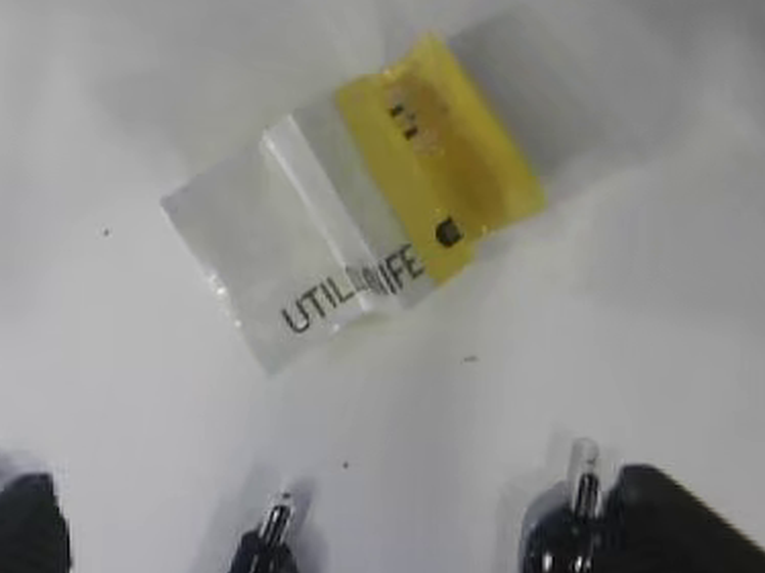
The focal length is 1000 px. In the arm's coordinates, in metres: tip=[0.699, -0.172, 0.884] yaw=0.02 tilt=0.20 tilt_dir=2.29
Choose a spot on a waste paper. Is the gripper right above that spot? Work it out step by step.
Waste paper: pixel (356, 203)
Spot straight below the gripper: (366, 323)
Offset right in the image: about -0.001 m
Offset up in the image: about 0.025 m
Image right, in the arm's axes = (cos(yaw), sin(yaw)) = (cos(0.02), sin(0.02)) = (1.000, 0.020)
Image up, in the arm's axes = (-sin(yaw), cos(yaw)) = (-0.020, 1.000)
Move = offset right * image right + offset up * image up = -0.001 * (1.000, 0.020) + 0.025 * (-0.020, 1.000) = (-0.002, 0.025) m
Target = tip + move = (0.699, -0.172) + (-0.002, 0.025) = (0.697, -0.147) m
Length of the move = sqrt((-0.002)^2 + 0.025^2) = 0.025 m
Lined up (within 0.02 m)? 0.025 >= 0.02, so no
